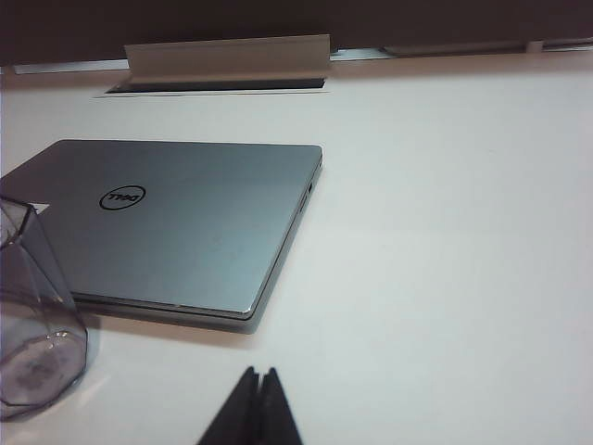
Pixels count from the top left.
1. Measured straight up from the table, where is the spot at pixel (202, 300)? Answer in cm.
1.9 cm
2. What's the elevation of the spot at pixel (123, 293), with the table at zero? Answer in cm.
1.8 cm
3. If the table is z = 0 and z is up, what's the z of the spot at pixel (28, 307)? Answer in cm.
5.4 cm
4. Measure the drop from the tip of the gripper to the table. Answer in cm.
12.4 cm
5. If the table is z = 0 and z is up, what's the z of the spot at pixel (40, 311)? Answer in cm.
4.7 cm
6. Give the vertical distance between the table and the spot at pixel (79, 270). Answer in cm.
1.9 cm
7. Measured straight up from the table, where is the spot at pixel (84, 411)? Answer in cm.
0.0 cm
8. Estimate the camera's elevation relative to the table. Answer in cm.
20.9 cm
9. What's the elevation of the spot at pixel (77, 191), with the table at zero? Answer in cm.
2.1 cm
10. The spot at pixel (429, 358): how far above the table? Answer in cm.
0.0 cm
